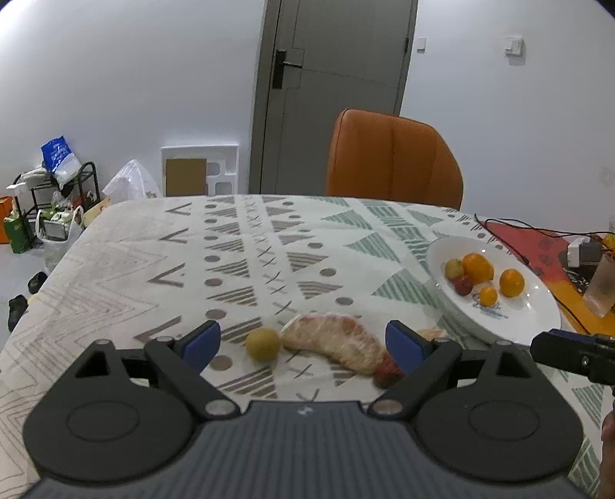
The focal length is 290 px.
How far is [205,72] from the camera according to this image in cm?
123.9

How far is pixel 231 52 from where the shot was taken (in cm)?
120.5

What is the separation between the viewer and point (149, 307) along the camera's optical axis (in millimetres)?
237

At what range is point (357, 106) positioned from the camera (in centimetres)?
150.8

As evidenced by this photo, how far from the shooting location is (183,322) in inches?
9.00

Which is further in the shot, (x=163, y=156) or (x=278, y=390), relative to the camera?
(x=163, y=156)

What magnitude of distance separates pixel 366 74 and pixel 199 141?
104.8 cm

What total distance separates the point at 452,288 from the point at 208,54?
157.4 centimetres

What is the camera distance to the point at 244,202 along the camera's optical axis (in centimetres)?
45.0

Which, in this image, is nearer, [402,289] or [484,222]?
[402,289]

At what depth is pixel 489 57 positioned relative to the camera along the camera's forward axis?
2.617ft

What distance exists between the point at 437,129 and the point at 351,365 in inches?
56.56

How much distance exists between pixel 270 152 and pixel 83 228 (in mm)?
1166

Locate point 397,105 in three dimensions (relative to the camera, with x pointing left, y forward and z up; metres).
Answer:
(-0.582, 1.541, 0.942)

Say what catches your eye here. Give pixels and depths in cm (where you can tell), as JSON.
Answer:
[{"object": "orange chair", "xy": [392, 157], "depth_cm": 77.2}, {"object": "clear cup", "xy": [602, 286]}, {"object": "white plate", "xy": [538, 307], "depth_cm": 27.9}, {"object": "small red fruit", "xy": [386, 370], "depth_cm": 20.9}, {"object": "red-orange mat", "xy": [538, 246], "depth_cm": 51.6}, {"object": "rack", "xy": [58, 200]}]

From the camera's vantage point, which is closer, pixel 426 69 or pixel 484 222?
pixel 484 222

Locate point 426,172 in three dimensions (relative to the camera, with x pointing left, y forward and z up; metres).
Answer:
(-0.373, 0.793, 0.258)

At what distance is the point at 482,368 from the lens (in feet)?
0.232
